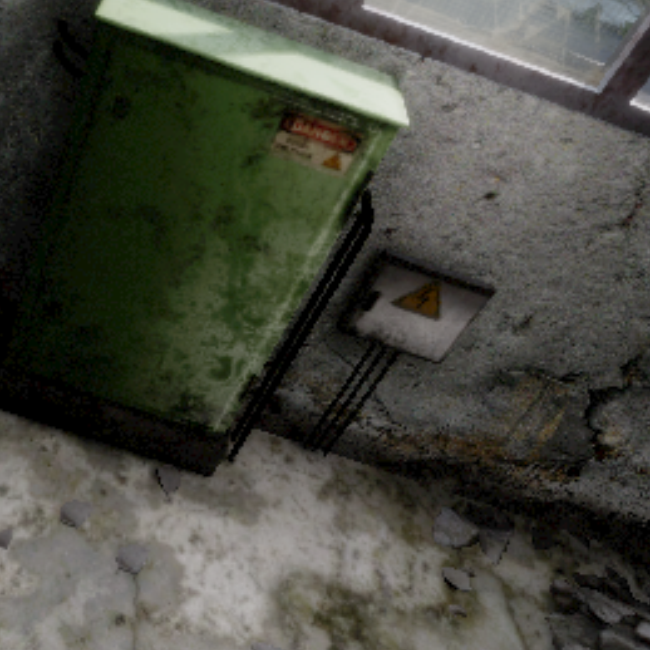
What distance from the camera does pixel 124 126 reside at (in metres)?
3.35

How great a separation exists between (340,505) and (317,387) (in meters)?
0.74

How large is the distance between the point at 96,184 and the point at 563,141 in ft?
7.17

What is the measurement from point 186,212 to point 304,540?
7.20ft

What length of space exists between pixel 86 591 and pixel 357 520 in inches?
70.8

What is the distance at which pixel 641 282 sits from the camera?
460 cm

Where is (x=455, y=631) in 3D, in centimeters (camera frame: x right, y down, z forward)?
(65, 168, 493)

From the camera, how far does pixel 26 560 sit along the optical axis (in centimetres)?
394

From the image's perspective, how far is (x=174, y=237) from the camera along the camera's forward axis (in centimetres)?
374

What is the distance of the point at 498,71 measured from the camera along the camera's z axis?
3833mm

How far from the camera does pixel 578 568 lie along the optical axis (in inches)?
227

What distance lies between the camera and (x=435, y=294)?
14.9ft

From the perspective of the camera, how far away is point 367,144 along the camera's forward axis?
11.4ft

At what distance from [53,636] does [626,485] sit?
365cm

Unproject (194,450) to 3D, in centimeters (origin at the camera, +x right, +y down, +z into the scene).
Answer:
(-79, 72, 469)

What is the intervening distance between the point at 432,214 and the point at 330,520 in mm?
1975

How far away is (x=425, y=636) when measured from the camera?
4.81 metres

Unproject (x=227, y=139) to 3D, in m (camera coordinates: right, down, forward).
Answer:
(-0.44, -0.81, 3.42)
